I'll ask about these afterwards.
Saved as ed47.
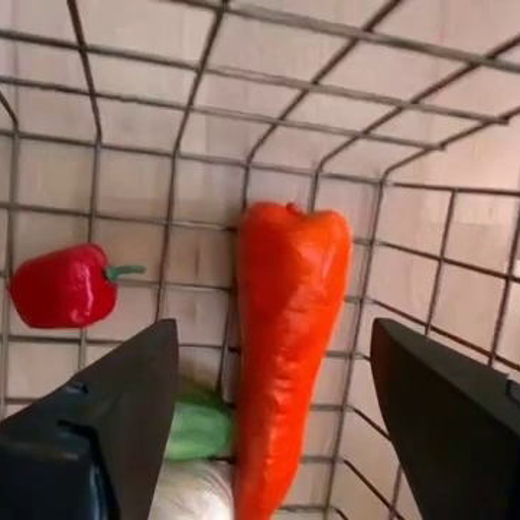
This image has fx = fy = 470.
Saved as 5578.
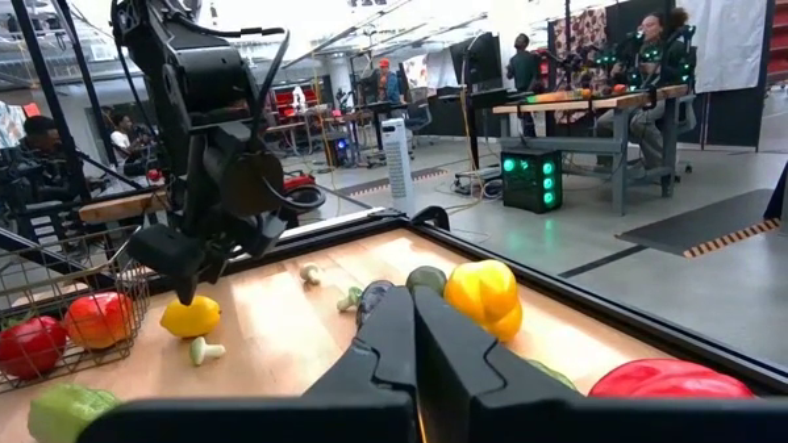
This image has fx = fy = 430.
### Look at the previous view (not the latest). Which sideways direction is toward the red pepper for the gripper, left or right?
Left

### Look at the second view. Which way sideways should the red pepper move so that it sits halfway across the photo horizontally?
Left

